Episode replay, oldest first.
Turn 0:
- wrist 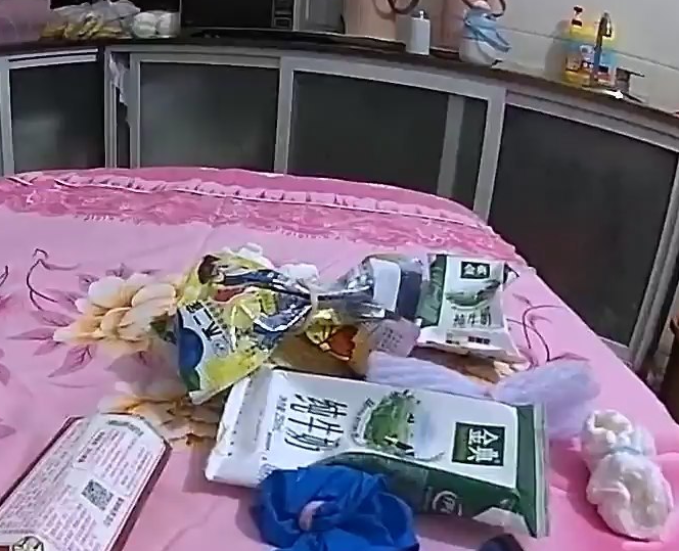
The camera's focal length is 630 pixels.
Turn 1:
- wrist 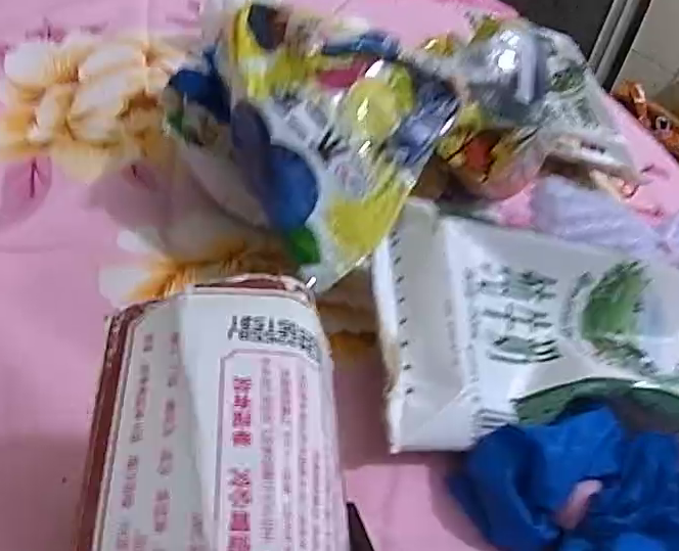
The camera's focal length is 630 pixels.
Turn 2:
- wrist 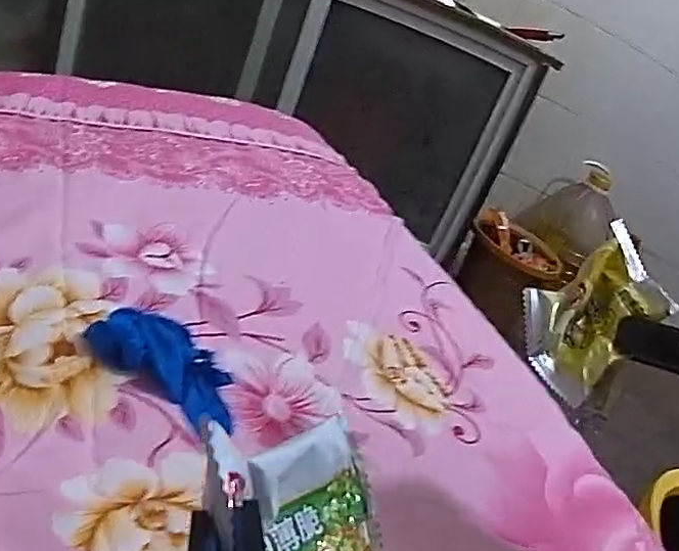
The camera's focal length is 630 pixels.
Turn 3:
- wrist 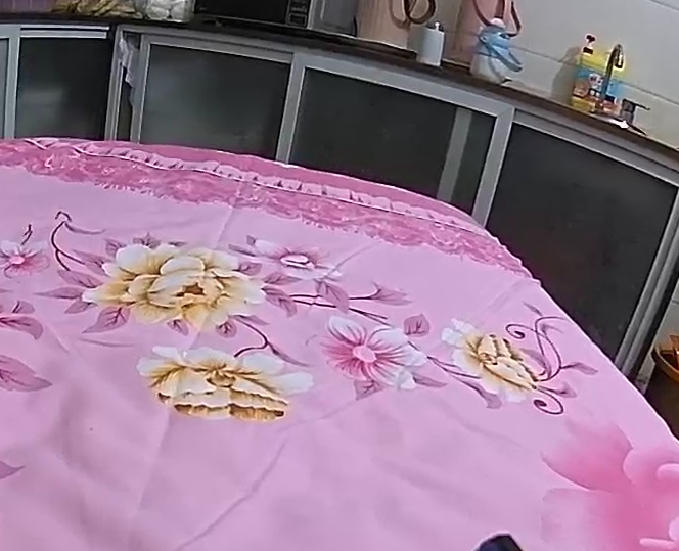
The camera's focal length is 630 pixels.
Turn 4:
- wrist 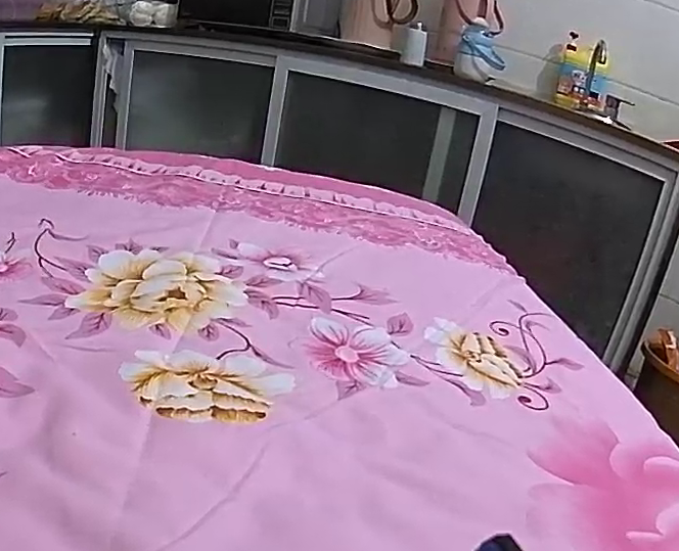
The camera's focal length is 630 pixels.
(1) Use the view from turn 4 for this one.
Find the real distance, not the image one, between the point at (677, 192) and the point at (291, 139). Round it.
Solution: roughly 1.01 m
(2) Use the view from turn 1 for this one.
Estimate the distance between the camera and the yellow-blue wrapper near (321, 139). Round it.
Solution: The yellow-blue wrapper near (321, 139) sits about 0.18 m away.
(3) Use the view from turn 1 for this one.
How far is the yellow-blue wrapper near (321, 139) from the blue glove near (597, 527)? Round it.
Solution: I'd say 0.13 m.
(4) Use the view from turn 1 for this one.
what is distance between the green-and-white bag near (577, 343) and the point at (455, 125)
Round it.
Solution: They're about 0.09 m apart.
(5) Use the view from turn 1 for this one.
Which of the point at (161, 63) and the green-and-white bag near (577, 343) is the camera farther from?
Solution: It would be the point at (161, 63).
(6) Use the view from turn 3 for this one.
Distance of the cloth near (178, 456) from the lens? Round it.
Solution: Somewhere near 0.28 m.
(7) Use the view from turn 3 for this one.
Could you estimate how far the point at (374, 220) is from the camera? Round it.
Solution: That's 0.76 m.
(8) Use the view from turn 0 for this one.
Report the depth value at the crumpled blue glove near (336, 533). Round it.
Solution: Close to 0.25 m.
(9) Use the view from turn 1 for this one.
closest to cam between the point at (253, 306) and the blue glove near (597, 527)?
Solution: The point at (253, 306) is nearer.
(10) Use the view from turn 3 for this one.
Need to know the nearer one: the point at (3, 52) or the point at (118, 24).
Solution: Looks like the point at (3, 52).
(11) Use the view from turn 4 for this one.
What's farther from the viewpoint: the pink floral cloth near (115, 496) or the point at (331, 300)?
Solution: Probably the point at (331, 300).
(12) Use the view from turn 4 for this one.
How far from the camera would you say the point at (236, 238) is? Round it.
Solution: Its depth is about 0.61 m.
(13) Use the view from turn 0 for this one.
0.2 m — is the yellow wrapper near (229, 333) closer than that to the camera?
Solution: no
